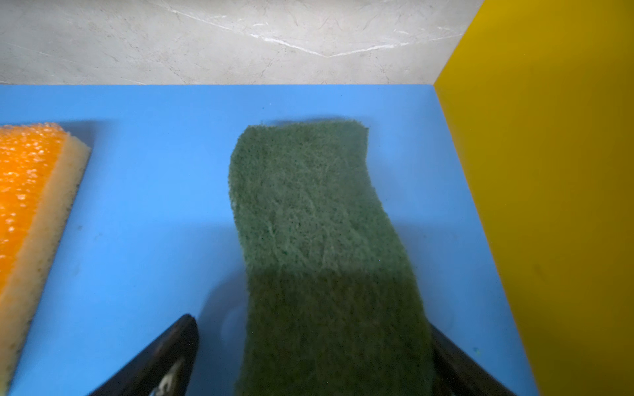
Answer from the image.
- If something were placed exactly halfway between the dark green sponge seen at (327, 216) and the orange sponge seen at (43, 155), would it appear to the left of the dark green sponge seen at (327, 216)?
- yes
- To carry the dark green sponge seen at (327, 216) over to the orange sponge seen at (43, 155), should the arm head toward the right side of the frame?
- no
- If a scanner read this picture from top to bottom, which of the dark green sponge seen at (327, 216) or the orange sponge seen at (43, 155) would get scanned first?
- the orange sponge
